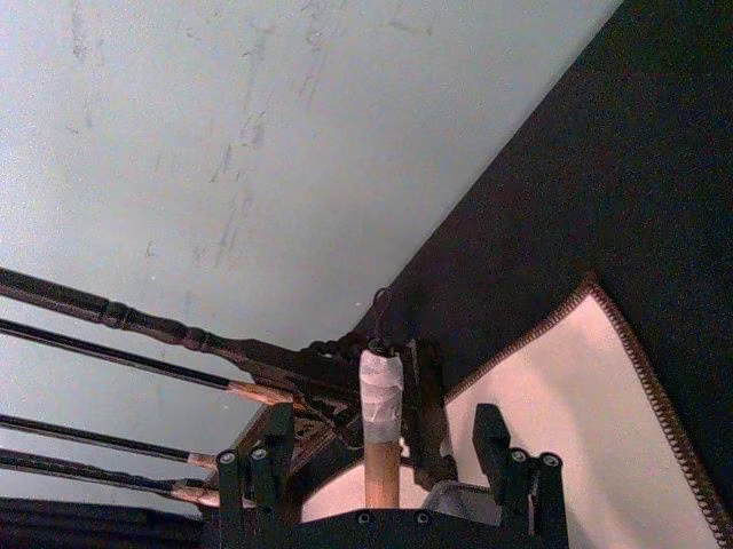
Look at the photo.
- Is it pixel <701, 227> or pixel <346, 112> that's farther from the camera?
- pixel <346, 112>
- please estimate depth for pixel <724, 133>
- 18.4cm
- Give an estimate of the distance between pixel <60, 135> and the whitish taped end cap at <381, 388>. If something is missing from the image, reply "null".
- 32.7cm
